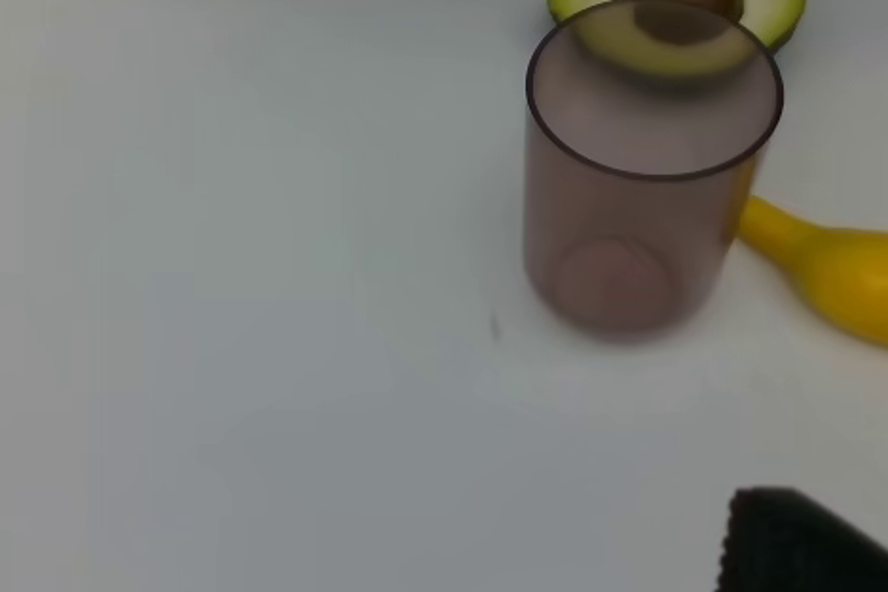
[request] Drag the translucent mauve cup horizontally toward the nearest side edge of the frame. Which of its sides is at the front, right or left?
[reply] right
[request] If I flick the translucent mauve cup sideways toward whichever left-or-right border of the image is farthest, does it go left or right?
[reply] left
